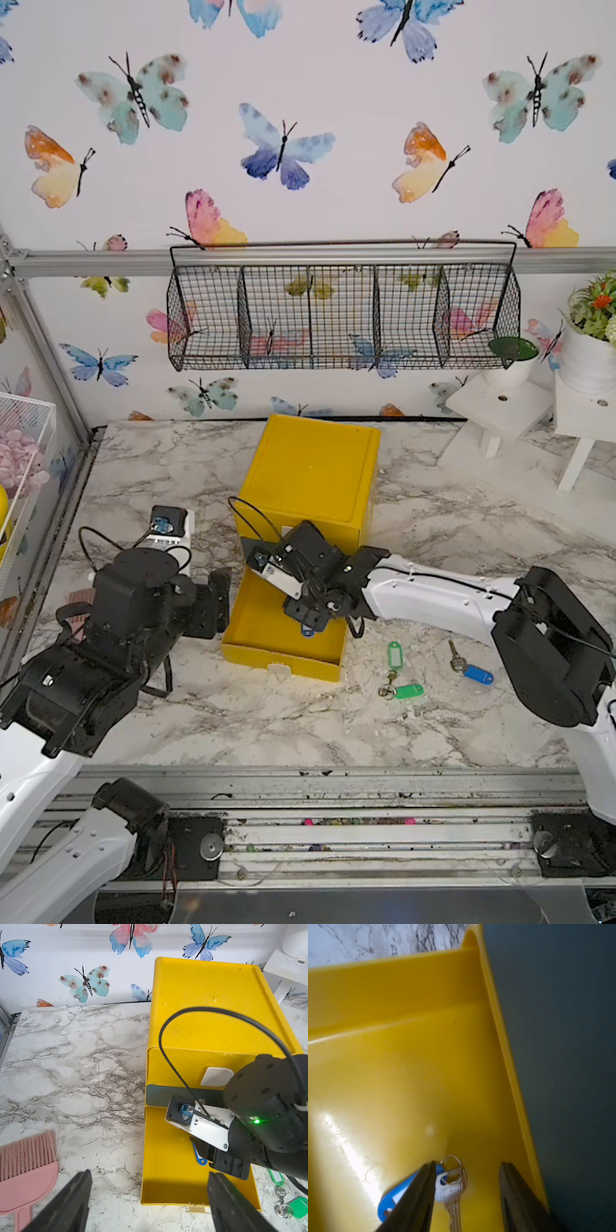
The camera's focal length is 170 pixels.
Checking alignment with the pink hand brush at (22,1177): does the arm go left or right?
left
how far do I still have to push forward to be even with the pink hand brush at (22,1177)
approximately 144 mm
